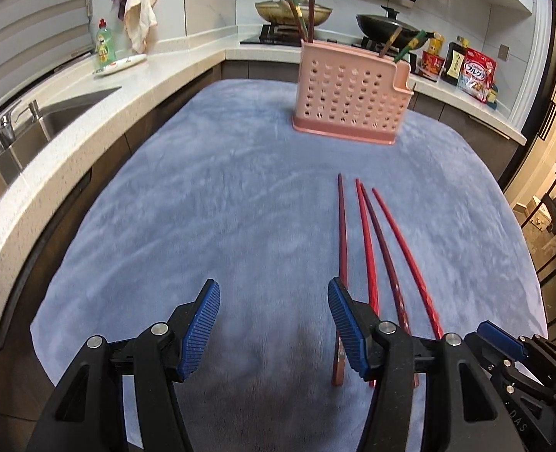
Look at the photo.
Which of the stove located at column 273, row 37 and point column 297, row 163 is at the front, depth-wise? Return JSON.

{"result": "point column 297, row 163"}

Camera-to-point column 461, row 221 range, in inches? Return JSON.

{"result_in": 10.4}

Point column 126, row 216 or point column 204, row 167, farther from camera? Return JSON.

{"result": "point column 204, row 167"}

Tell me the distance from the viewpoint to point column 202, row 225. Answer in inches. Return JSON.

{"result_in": 8.9}

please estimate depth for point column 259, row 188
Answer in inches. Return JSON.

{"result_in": 10.4}

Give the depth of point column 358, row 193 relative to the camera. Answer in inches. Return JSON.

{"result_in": 10.8}

